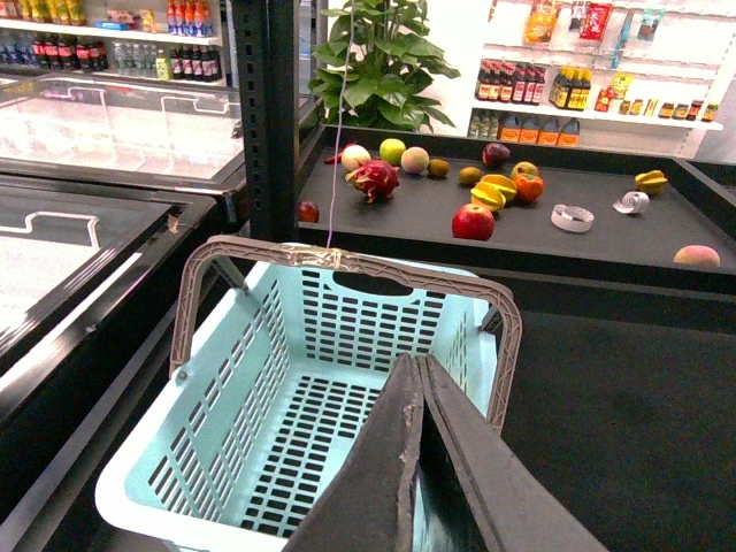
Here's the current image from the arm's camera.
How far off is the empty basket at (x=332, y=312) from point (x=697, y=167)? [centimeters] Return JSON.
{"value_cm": 151.2}
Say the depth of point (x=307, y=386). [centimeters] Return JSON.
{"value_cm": 66.5}
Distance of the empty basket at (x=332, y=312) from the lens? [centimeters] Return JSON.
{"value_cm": 63.7}
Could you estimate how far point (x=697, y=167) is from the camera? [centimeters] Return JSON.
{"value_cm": 152.0}
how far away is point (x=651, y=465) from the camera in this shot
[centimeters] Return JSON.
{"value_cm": 61.2}
